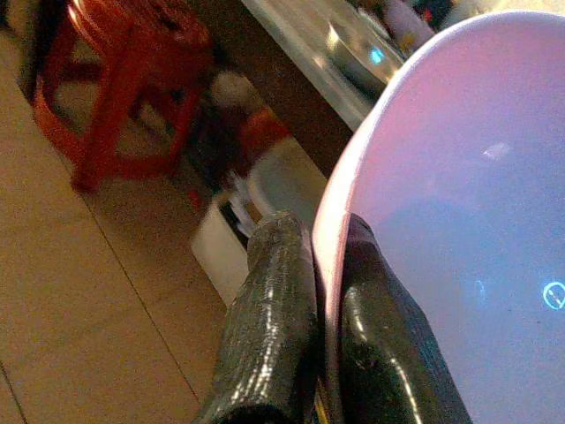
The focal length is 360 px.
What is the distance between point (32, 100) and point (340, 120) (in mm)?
1046

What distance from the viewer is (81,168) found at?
908 millimetres

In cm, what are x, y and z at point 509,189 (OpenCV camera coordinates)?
(9.3, -0.7, 14.5)

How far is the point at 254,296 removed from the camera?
62 mm

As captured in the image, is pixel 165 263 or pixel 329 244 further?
pixel 165 263

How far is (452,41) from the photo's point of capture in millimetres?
90

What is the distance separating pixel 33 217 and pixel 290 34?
772 millimetres

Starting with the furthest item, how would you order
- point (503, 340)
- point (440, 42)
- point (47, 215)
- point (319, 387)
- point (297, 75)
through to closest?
point (47, 215)
point (297, 75)
point (503, 340)
point (440, 42)
point (319, 387)

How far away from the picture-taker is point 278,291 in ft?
0.20

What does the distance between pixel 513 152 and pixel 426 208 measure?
4.2cm

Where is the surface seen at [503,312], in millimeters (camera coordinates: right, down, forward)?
(92, 44, 148)

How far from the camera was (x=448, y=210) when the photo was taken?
0.14 meters

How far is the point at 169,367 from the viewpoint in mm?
816

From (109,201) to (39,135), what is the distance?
0.27 m

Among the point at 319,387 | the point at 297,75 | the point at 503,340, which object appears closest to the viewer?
the point at 319,387

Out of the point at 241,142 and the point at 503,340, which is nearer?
the point at 503,340

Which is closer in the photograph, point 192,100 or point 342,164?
point 342,164

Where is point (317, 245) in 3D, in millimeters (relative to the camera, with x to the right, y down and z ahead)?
(7, 8, 75)

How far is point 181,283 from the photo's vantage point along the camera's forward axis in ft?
3.16

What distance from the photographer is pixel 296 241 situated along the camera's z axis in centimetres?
7.4

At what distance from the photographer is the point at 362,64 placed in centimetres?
40.9

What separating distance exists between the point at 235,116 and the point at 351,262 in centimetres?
96.3
